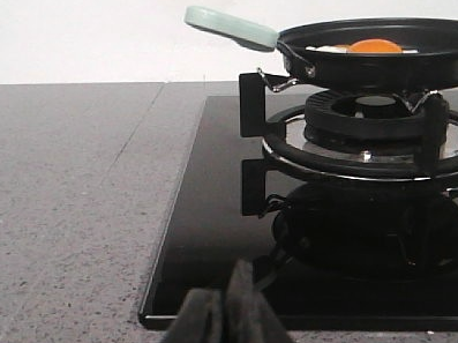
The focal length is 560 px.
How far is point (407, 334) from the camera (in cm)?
24.5
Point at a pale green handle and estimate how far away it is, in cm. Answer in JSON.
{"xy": [229, 28], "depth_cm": 35.2}
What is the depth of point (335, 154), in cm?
41.4
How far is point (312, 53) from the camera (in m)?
0.375
